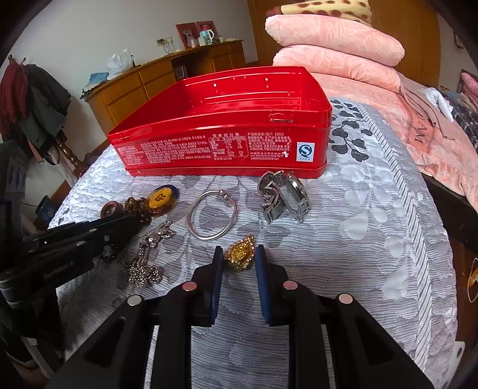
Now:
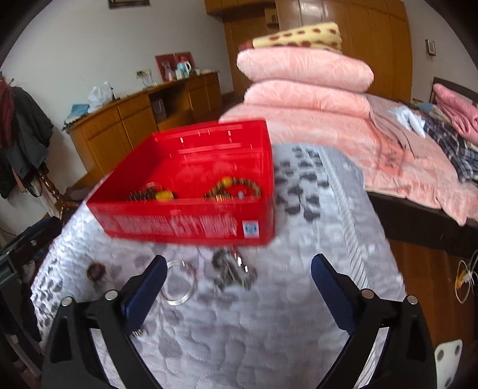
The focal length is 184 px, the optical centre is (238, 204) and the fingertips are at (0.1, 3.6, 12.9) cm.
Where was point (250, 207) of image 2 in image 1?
[307, 122]
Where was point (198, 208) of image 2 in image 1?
[247, 118]
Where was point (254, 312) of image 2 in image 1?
[309, 248]
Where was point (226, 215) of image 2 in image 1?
[278, 131]
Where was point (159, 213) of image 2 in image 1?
[197, 130]
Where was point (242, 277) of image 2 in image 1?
[295, 206]
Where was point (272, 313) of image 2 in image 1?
[331, 250]
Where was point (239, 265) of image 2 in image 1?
[293, 188]
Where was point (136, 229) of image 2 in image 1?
[165, 156]
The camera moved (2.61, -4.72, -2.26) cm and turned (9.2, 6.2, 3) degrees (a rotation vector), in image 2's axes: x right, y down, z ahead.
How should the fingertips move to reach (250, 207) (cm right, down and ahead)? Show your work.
Match in image 1: (307, 122)
Lens distortion: too large to triangulate
Depth by eye ~ 15.7 cm
Right of the camera = (x - centre x) * depth / focal length = (250 - 238) * 15.7 / 184 = 1.0 cm
Down from the camera = (y - centre y) * depth / focal length = (207 - 204) * 15.7 / 184 = 0.3 cm
Offset = (right, down, depth) - fingertips = (1.0, 0.3, 15.7) - (0.1, 3.6, 12.9) = (0.9, -3.3, 2.8) cm
Between the fingers? no
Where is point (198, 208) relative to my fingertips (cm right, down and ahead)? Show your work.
Match in image 1: (247, 118)
Lens distortion: too large to triangulate
Depth by eye ~ 16.3 cm
Right of the camera = (x - centre x) * depth / focal length = (198 - 238) * 16.3 / 184 = -3.5 cm
Down from the camera = (y - centre y) * depth / focal length = (208 - 204) * 16.3 / 184 = 0.4 cm
Offset = (right, down, depth) - fingertips = (-3.5, 0.4, 16.3) - (0.1, 3.6, 12.9) = (-3.6, -3.2, 3.4) cm
Between the fingers? no
